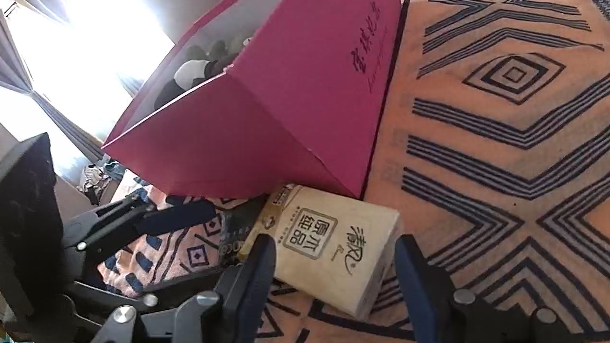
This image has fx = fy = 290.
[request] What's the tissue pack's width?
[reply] approx. 4.9 cm
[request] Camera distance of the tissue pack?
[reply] approx. 12.8 cm
